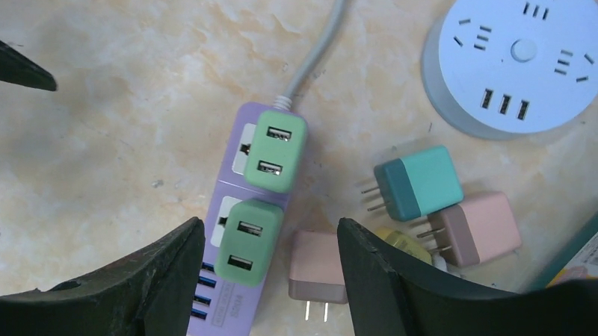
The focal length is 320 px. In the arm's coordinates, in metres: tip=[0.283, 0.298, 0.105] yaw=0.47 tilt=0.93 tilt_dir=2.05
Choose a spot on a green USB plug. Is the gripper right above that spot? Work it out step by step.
Green USB plug: pixel (256, 216)
Where the gripper would land: (273, 220)
Gap right in the picture ~ -0.009 m
Gap up in the picture ~ 0.001 m
Picture right, in the arm's axes = (cos(yaw), sin(yaw)) = (cos(0.47), sin(0.47)) = (0.892, 0.453)
Picture up, in the arm's axes = (-sin(yaw), cos(yaw)) = (-0.453, 0.892)
Move = gap right * picture right + gap up * picture up = -0.009 * (0.892, 0.453) + 0.001 * (-0.453, 0.892) = (-0.008, -0.003) m
New position = tip + move = (0.283, 0.298) + (-0.008, -0.003) = (0.275, 0.295) m
Distance to move = sqrt((-0.008)**2 + (-0.003)**2) = 0.009 m
Lined up (within 0.02 m)? 0.009 < 0.02, so yes
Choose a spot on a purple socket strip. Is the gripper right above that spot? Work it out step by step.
Purple socket strip: pixel (222, 328)
Where the gripper would land: (273, 220)
Gap right in the picture ~ -0.035 m
Gap up in the picture ~ -0.074 m
Picture right, in the arm's axes = (cos(yaw), sin(yaw)) = (cos(0.47), sin(0.47)) = (0.892, 0.453)
Picture up, in the arm's axes = (-sin(yaw), cos(yaw)) = (-0.453, 0.892)
Move = gap right * picture right + gap up * picture up = -0.035 * (0.892, 0.453) + (-0.074) * (-0.453, 0.892) = (0.002, -0.082) m
New position = tip + move = (0.283, 0.298) + (0.002, -0.082) = (0.285, 0.216) m
Distance to move = sqrt(0.002**2 + (-0.082)**2) = 0.082 m
Lined up (within 0.02 m)? 0.082 >= 0.02, so no
